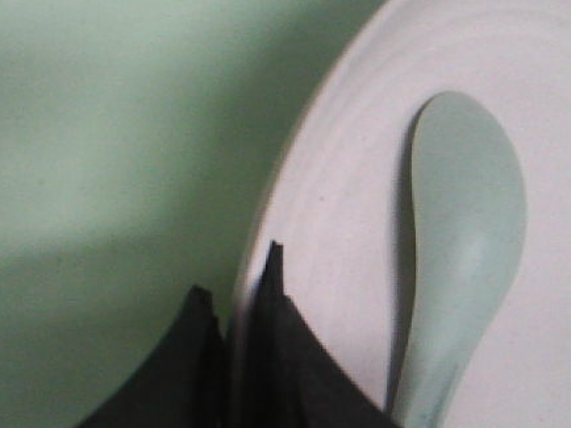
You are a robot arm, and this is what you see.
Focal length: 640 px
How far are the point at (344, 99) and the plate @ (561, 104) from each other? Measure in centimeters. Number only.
8.9
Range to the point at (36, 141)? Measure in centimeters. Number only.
15.8
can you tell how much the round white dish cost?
No, the photo doesn't show what the dish cost.
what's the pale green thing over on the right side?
a spoon
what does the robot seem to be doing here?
It looks like the gripper is at the rim of a plate, possibly about to grasp it.
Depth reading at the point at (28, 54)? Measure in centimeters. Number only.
16.0
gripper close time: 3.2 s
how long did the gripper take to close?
3.2 s
